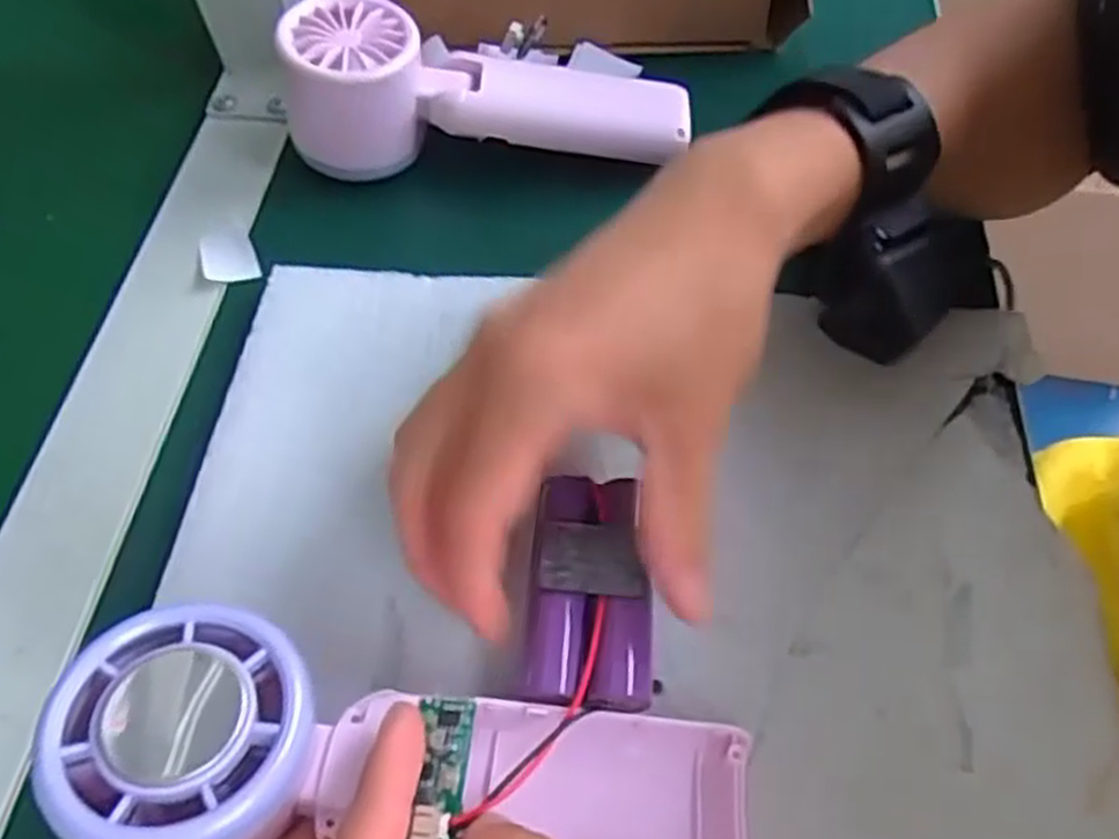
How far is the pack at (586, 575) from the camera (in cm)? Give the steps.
Edges: (600, 483), (586, 709)
Real size ~ 6.6 cm
Size in the image = sqrt((600 - 586)**2 + (709 - 483)**2) = 226 px
Focal length ~ 890 px
Depth = focal length * real size / size in the image = 890 * 6.6 / 226 = 26.0 cm
